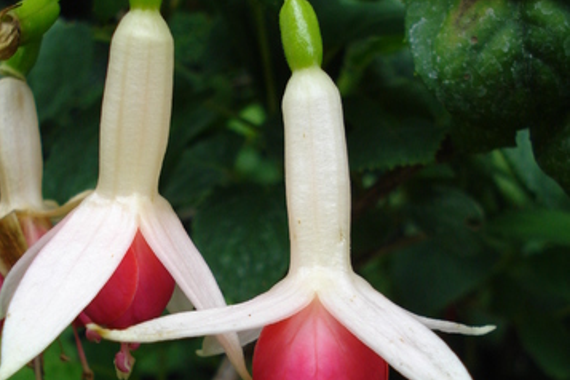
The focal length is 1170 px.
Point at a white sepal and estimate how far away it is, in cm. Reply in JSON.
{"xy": [221, 316], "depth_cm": 14.0}
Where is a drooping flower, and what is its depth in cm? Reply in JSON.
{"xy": [323, 315], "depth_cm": 14.5}
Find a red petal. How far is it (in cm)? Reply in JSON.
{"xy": [316, 374], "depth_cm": 13.9}
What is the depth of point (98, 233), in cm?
14.9
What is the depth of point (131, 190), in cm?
15.5
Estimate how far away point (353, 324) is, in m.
0.142
